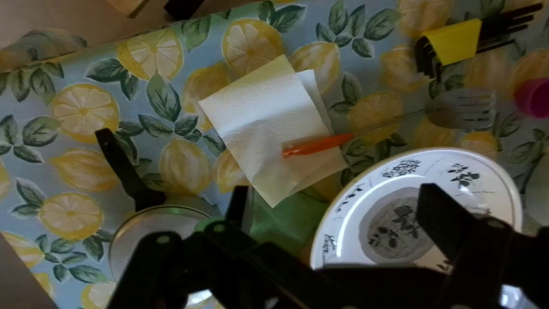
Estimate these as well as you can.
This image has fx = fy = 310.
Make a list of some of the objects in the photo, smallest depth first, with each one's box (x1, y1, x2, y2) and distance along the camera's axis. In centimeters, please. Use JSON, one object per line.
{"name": "saucepan with black handle", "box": [95, 129, 247, 306], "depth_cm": 38.7}
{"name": "white paper napkin", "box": [296, 70, 334, 135], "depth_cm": 41.9}
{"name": "white paper napkin", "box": [199, 56, 347, 207], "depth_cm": 42.2}
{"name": "orange handled spatula", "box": [283, 88, 495, 158], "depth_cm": 45.0}
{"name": "green cloth", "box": [250, 192, 329, 256], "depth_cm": 48.4}
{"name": "white floral plate", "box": [311, 148, 522, 271], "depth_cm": 50.8}

